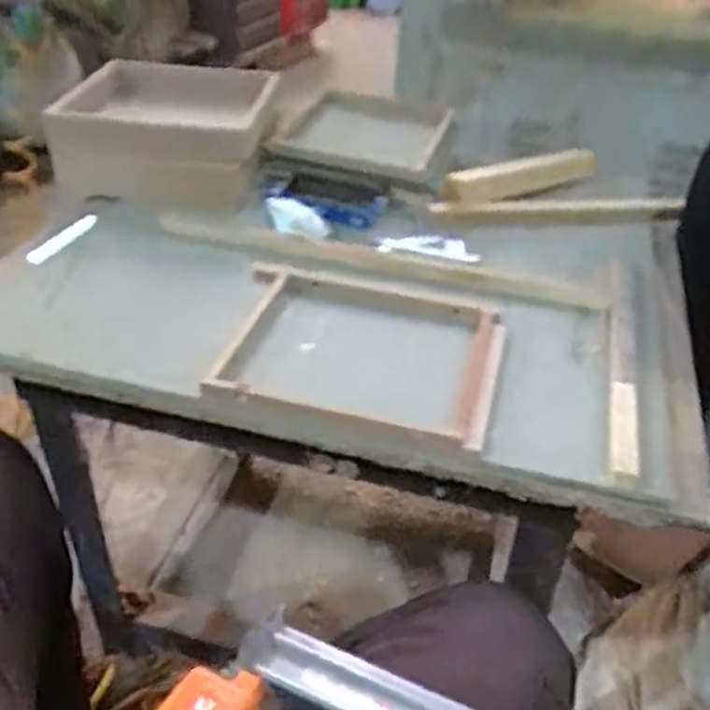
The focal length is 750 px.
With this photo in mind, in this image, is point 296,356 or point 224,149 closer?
point 296,356

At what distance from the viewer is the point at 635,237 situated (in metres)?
0.846

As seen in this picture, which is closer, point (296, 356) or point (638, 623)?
point (296, 356)

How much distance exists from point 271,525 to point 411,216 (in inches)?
20.85

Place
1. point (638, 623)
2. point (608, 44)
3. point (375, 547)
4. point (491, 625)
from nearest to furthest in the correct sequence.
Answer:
point (491, 625)
point (638, 623)
point (375, 547)
point (608, 44)

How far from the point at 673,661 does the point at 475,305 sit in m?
0.452

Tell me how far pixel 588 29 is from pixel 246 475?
3.190 feet

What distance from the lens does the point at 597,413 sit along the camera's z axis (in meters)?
0.585

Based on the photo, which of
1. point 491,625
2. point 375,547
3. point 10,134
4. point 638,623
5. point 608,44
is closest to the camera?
point 491,625

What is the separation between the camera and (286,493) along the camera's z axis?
1172mm

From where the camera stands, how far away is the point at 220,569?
42.08 inches

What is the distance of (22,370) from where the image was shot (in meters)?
0.618

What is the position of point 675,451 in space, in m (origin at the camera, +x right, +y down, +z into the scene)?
(0.242, 0.073, 0.563)

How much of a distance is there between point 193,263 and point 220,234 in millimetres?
49

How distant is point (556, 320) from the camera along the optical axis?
0.707 meters

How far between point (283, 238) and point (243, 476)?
19.08 inches

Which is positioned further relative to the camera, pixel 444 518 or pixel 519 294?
pixel 444 518

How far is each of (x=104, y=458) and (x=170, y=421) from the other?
64.3 centimetres

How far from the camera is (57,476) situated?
750 millimetres

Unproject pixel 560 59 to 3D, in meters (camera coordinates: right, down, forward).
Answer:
(0.368, -0.531, 1.341)

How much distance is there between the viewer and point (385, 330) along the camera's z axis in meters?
0.668

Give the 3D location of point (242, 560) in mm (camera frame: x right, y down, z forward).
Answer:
(-163, 298, 1085)

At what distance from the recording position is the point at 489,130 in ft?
4.639
